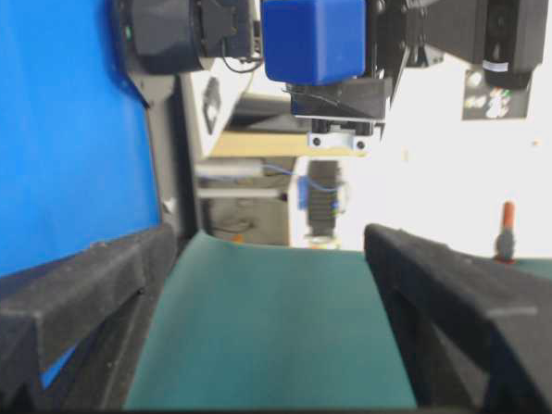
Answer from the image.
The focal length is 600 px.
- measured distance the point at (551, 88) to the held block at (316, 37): 254.7 cm.
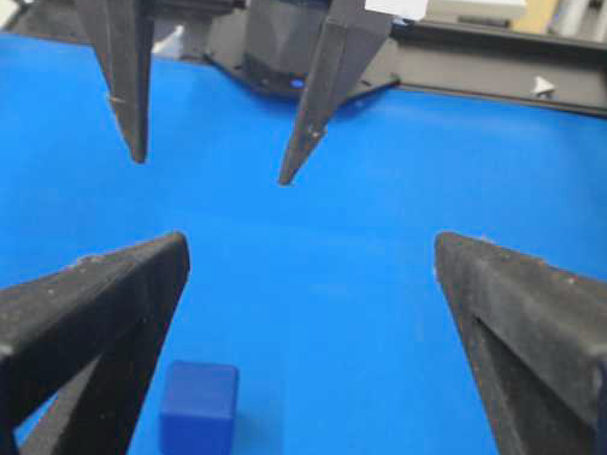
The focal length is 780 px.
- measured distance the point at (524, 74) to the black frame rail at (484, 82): 5.9 cm.
